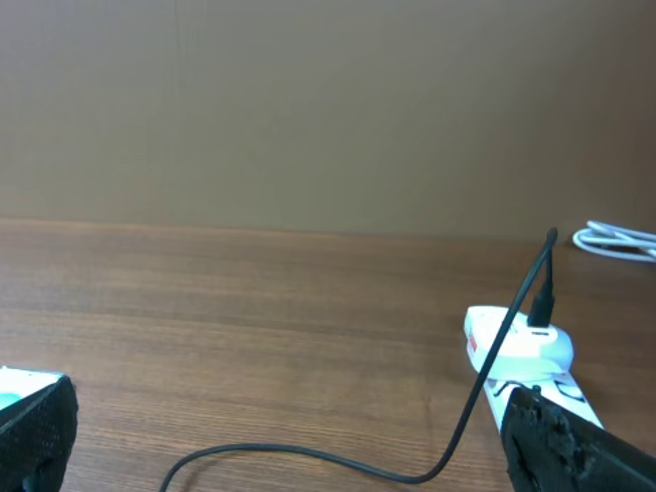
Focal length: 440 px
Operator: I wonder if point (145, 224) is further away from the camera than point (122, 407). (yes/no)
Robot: Yes
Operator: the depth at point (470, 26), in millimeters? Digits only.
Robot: 524
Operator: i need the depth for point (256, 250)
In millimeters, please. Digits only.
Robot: 581
